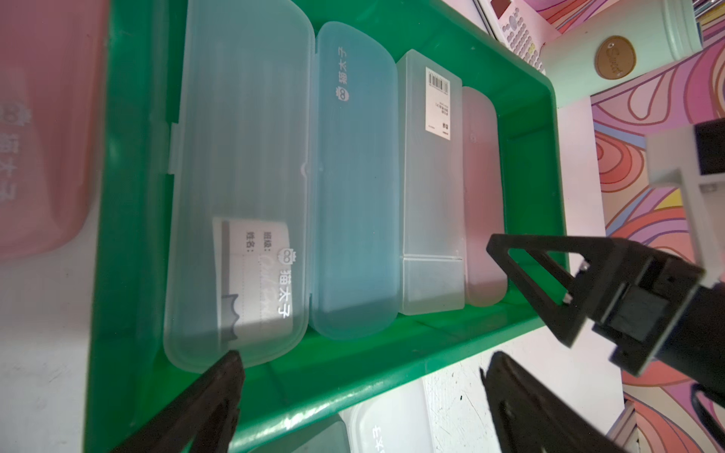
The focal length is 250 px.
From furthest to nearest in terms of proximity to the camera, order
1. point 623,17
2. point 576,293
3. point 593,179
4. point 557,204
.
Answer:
point 593,179
point 623,17
point 557,204
point 576,293

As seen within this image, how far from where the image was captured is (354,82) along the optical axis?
184 mm

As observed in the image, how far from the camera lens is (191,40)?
128mm

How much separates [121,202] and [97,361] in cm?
4.8

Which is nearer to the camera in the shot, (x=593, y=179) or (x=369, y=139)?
(x=369, y=139)

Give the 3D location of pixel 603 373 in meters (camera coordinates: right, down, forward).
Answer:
(0.446, 0.263, 0.469)

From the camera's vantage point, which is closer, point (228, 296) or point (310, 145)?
point (228, 296)

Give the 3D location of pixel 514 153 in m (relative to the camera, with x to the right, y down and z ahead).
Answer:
(0.196, -0.084, 0.329)

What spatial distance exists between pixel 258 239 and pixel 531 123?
13.34 inches

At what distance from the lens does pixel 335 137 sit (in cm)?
17.3

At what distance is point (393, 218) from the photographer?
195mm

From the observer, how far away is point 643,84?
52.7 cm

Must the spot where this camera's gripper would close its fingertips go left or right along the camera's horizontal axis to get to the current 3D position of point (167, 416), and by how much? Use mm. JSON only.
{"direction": "left", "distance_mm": 50}

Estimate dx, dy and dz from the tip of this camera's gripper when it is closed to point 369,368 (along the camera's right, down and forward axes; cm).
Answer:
(0.4, 2.8, 5.1)

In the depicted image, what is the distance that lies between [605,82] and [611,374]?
0.499 m

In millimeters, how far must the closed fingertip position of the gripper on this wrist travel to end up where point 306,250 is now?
77

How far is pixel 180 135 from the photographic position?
0.406 feet

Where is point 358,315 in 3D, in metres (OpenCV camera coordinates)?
(-0.004, 0.059, 0.174)

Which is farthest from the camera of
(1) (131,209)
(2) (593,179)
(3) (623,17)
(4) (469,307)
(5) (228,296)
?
(2) (593,179)

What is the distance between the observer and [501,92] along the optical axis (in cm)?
28.8

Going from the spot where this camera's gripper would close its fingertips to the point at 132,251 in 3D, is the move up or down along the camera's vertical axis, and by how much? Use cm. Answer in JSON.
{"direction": "up", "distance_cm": 4.1}

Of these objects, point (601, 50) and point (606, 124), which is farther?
point (606, 124)

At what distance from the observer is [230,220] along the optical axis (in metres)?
0.132

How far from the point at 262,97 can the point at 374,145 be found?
81 mm

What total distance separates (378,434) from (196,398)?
7.11 inches

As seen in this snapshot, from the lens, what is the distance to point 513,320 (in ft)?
0.722

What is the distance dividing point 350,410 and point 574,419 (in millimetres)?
166
